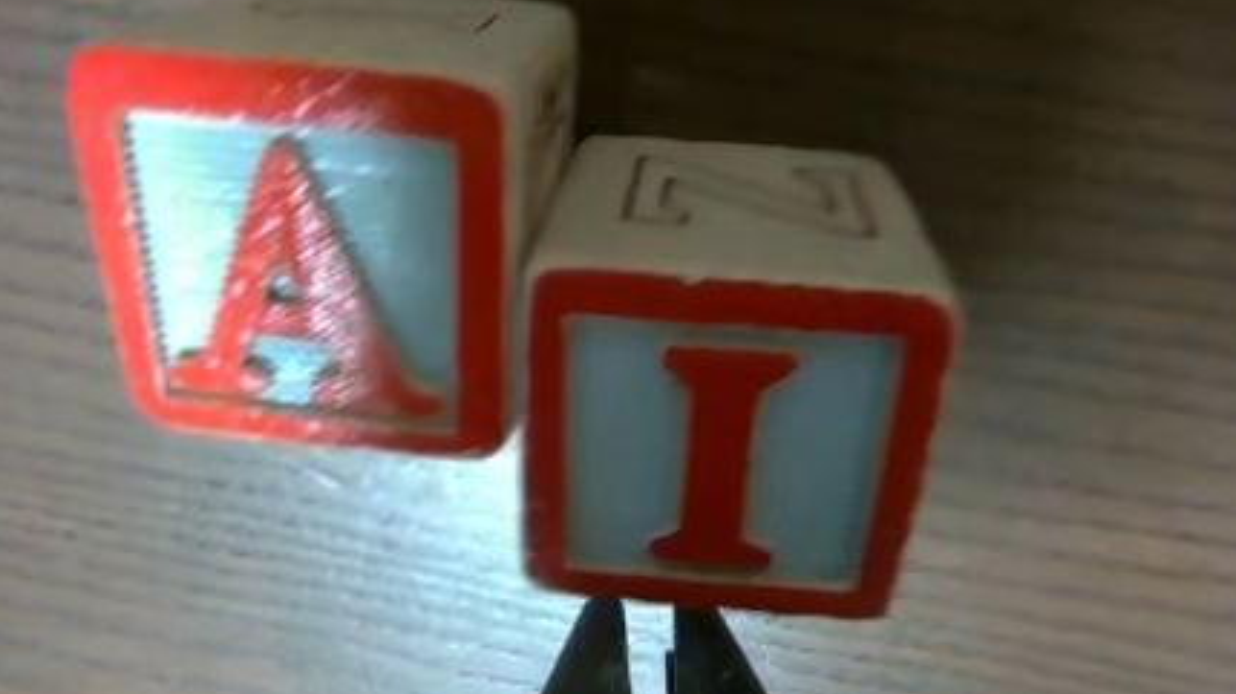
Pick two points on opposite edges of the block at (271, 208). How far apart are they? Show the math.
Physical span ≈ 3.0 cm
Endpoints: (85, 192), (527, 230)
Apparent span = √((527 − 85)² + (230 − 192)²) = 444 px
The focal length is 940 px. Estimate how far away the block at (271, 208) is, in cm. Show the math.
Distance = focal length × physical span ÷ apparent span = 940 × 3.0 ÷ 444 = 6.4 cm
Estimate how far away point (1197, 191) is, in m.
0.09
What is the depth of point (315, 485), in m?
0.11
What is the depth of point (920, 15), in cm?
8.1
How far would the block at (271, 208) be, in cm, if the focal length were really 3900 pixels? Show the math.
Distance = focal length × physical span ÷ apparent span = 3900 × 3.0 ÷ 444 = 26.4 cm
